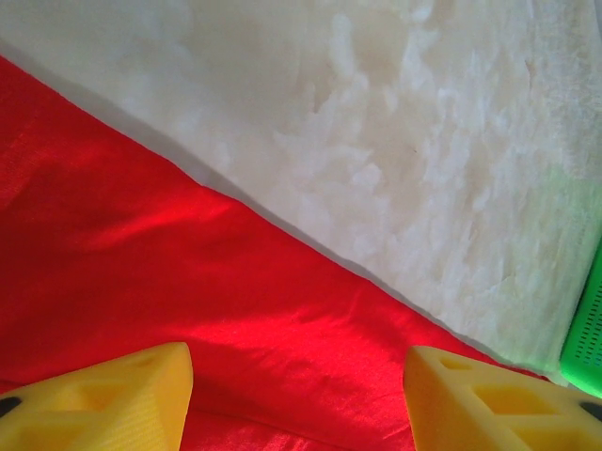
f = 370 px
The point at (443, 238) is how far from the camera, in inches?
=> Roughly 9.6 in.
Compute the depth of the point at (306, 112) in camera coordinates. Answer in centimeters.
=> That's 15.0 cm.
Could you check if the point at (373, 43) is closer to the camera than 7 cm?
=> no
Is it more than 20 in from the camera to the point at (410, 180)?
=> no
